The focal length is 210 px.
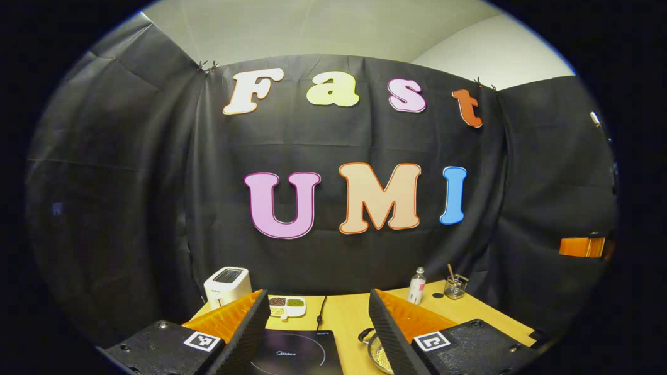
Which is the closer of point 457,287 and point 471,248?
point 457,287

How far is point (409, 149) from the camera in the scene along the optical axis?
2.642 feet

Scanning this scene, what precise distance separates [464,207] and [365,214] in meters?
0.476

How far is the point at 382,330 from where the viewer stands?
9.0 cm

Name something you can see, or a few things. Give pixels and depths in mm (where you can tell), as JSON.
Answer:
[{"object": "wooden worktop", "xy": [351, 324], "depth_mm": 530}, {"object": "black cooktop", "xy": [294, 365]}, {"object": "pot", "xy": [379, 353]}]

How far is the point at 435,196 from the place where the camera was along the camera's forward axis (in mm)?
797

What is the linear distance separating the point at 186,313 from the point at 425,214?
4.048 feet

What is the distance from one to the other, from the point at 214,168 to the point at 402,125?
0.832 m

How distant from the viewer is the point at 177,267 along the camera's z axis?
0.622m

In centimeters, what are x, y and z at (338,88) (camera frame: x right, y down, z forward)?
(2.7, -50.5, 80.0)

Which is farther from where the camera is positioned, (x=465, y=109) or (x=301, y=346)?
(x=465, y=109)

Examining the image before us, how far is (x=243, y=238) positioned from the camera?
0.722 metres

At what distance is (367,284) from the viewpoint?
0.761 meters

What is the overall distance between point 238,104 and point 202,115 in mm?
191

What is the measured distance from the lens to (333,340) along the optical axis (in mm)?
405

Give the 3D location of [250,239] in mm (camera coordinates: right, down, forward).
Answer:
(-328, 231, 725)

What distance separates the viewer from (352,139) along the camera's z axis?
786 mm

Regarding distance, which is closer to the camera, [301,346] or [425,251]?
[301,346]
